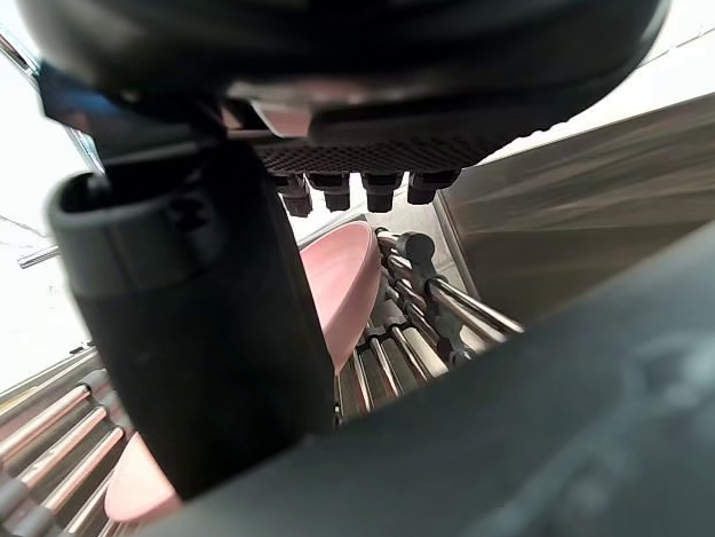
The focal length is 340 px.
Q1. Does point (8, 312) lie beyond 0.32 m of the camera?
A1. yes

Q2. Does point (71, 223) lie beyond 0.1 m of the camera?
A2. no

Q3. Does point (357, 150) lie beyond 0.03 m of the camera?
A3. yes

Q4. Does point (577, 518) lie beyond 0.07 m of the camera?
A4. no

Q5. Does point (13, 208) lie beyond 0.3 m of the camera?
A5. yes

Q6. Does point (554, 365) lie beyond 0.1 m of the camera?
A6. no

